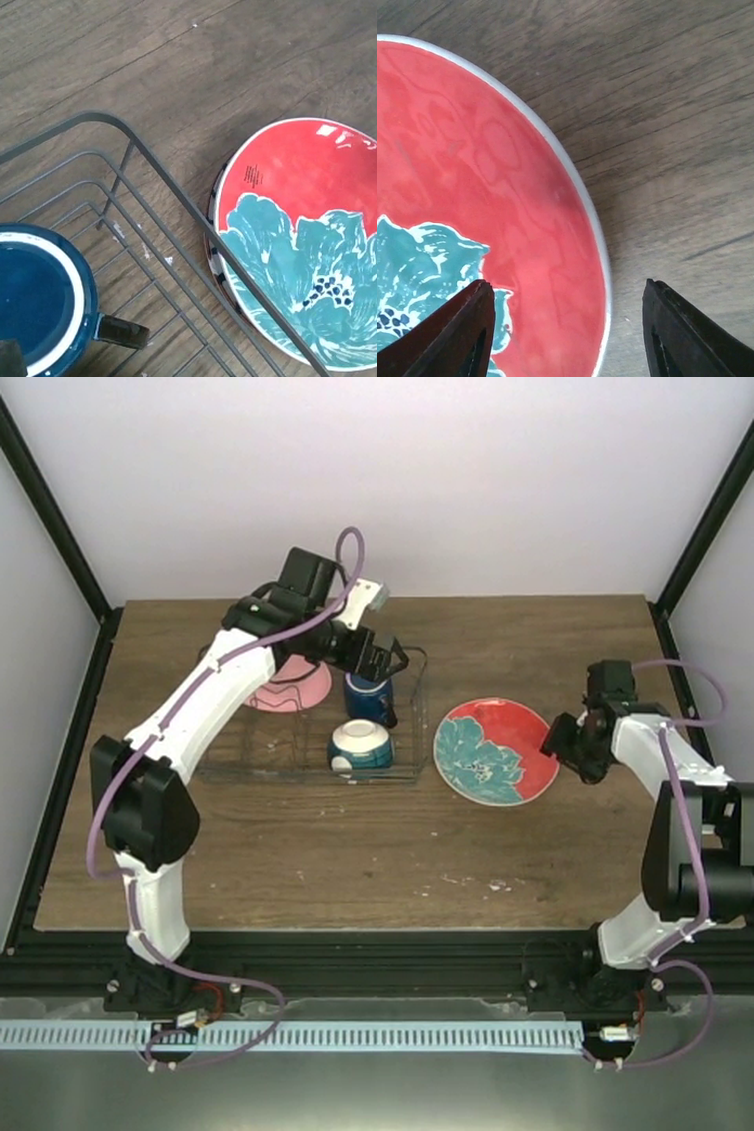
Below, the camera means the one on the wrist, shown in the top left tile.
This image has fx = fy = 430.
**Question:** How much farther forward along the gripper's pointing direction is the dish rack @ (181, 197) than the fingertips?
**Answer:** 14.6 cm

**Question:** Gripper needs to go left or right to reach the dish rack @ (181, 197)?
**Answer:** left

